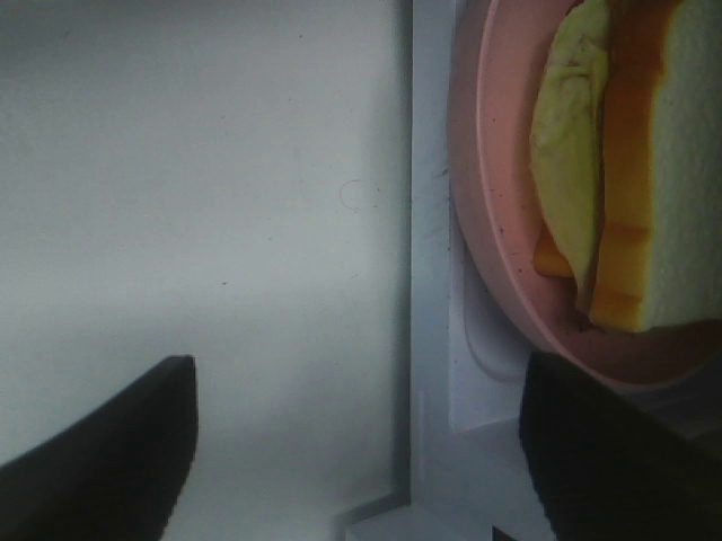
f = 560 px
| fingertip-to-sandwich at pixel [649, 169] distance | 16 cm |
